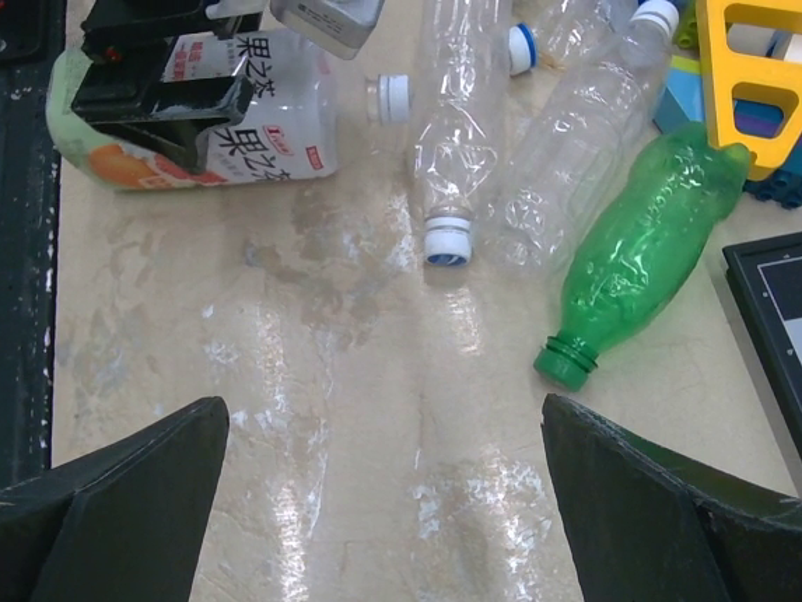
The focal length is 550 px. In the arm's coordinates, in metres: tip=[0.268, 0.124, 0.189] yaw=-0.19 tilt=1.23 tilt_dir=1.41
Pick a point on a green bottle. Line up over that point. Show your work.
Green bottle: at (636, 258)
Spot straight below the gripper: (411, 481)
Offset right in the image ≈ 0.123 m
Offset up in the image ≈ 0.109 m
Image right, in the arm's axes = (cos(yaw), sin(yaw)) = (cos(-0.19), sin(-0.19)) = (0.982, -0.189)
Image up, in the arm's axes = (-sin(yaw), cos(yaw)) = (0.189, 0.982)
Move = offset right · image right + offset up · image up = 0.123 · (0.982, -0.189) + 0.109 · (0.189, 0.982) = (0.141, 0.084) m
Goal = tip + move = (0.268, 0.124) + (0.141, 0.084) = (0.409, 0.208) m
Distance to move = √(0.141² + 0.084²) = 0.164 m
Lined up already (within 0.02 m)? 0.164 ≥ 0.02, so no
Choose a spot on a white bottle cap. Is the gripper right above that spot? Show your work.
White bottle cap: at (524, 55)
Spot straight below the gripper: (411, 481)
Offset right in the image ≈ 0.083 m
Offset up in the image ≈ 0.286 m
Image right, in the arm's axes = (cos(yaw), sin(yaw)) = (cos(-0.19), sin(-0.19)) = (0.982, -0.189)
Image up, in the arm's axes = (-sin(yaw), cos(yaw)) = (0.189, 0.982)
Move = offset right · image right + offset up · image up = 0.083 · (0.982, -0.189) + 0.286 · (0.189, 0.982) = (0.136, 0.265) m
Goal = tip + move = (0.268, 0.124) + (0.136, 0.265) = (0.404, 0.389) m
Distance to move = √(0.136² + 0.265²) = 0.298 m
Lined up (within 0.02 m)? 0.298 ≥ 0.02, so no
